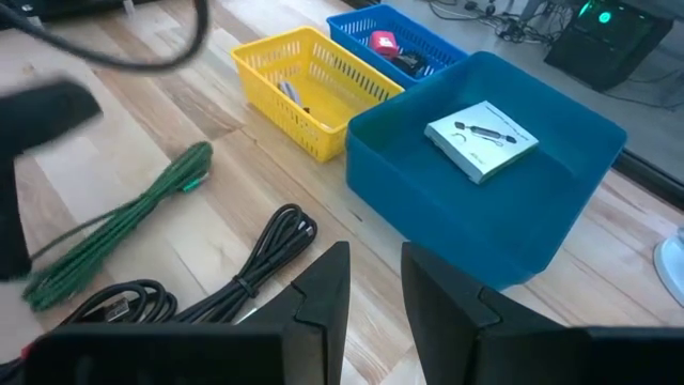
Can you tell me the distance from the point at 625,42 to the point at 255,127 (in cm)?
275.1

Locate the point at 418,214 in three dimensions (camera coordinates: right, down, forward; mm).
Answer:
(59, 16, 276)

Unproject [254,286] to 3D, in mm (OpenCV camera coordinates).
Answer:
(-65, 66, 252)

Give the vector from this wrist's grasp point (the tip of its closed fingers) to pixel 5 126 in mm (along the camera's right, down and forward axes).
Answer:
(-164, -49, 47)

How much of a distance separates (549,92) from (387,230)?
0.259 m

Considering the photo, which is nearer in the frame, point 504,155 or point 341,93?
point 504,155

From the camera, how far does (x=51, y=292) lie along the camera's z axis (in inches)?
8.98

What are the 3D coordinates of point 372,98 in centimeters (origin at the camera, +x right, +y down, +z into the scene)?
(3.2, -10.6, 38.5)

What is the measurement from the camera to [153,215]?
28.6cm

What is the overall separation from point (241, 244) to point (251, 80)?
0.169 metres

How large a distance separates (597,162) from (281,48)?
0.366m

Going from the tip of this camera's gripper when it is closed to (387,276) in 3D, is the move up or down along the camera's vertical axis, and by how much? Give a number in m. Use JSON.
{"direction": "down", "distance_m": 0.049}

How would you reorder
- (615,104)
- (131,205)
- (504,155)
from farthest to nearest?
(615,104), (504,155), (131,205)

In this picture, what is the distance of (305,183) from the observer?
1.095ft

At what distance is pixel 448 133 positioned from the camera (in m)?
0.380

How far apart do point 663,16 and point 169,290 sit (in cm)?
291.5

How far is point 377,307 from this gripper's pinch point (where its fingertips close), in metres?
0.175

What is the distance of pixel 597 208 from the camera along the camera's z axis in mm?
381

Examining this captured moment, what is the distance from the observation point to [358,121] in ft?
0.987

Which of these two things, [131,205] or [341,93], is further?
[341,93]

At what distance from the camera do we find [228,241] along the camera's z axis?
283 mm

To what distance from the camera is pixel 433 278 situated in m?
0.079

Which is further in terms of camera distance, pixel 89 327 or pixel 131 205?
pixel 131 205

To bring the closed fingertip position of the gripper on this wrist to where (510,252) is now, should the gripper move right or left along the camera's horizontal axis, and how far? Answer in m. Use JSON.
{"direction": "right", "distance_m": 0.144}

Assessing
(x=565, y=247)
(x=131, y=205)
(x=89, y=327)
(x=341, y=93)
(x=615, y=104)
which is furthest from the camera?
(x=615, y=104)

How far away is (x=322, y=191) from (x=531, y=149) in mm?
257

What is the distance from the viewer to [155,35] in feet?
1.456
